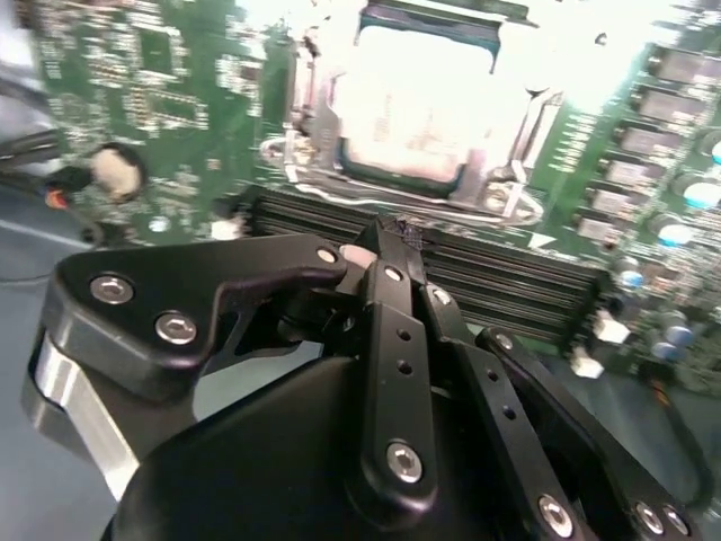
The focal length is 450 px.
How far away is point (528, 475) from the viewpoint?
70 millimetres

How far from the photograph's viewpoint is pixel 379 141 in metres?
0.147

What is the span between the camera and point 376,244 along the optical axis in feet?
0.448

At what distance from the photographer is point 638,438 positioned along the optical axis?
0.544 feet

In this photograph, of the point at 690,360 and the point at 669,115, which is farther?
the point at 690,360

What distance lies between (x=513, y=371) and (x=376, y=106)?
8.8 centimetres

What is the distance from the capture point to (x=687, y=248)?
152 mm

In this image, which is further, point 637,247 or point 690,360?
point 690,360

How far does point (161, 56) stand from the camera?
0.155 m

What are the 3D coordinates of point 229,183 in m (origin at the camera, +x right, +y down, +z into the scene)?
(-0.051, -0.034, 0.178)

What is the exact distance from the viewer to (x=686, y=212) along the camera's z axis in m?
0.145

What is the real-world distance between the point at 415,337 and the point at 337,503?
0.040 meters

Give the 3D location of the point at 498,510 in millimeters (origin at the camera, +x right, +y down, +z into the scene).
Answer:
(21, 37, 68)

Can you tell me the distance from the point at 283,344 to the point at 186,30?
0.113 m

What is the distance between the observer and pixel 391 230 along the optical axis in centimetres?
14.8

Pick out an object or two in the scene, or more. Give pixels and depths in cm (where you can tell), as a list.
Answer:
- cpu cover (318, 108): 14.6 cm
- thin wire locking lever (357, 202)

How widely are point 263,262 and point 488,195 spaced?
89mm
